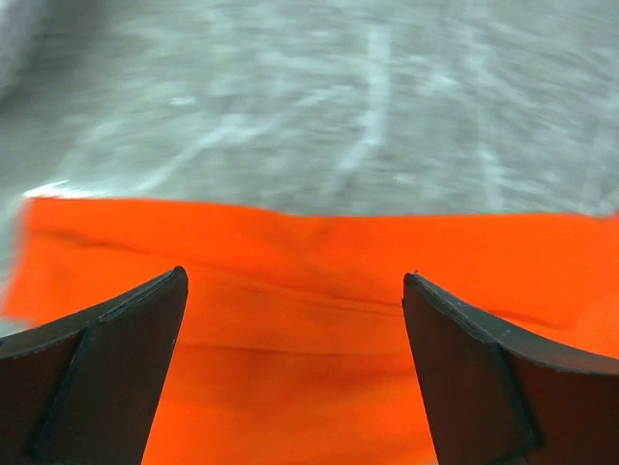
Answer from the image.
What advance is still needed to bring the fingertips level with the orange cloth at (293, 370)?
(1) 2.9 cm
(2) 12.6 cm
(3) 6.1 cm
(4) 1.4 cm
4
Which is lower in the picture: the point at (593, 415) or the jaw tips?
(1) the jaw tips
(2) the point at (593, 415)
2
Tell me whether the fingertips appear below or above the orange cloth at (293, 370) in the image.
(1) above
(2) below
1
